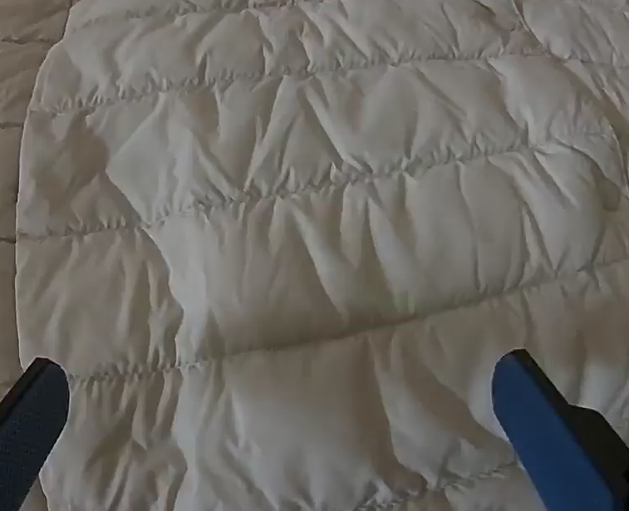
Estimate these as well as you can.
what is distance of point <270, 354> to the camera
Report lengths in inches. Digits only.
4.9
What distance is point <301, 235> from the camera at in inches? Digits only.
5.3
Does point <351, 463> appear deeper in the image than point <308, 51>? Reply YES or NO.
NO
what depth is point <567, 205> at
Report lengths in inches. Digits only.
5.6
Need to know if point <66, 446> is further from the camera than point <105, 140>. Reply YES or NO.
NO
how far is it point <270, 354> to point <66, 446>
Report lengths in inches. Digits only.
2.3
